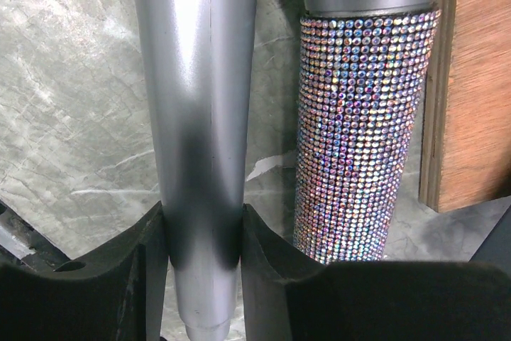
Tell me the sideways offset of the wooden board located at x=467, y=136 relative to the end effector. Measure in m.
Estimate: 0.114 m to the right.
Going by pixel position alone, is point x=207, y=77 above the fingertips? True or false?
True.
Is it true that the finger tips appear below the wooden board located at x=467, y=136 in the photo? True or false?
True.
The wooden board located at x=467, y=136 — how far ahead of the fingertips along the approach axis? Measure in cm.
About 1.4 cm along the axis.
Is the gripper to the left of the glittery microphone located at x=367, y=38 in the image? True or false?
true
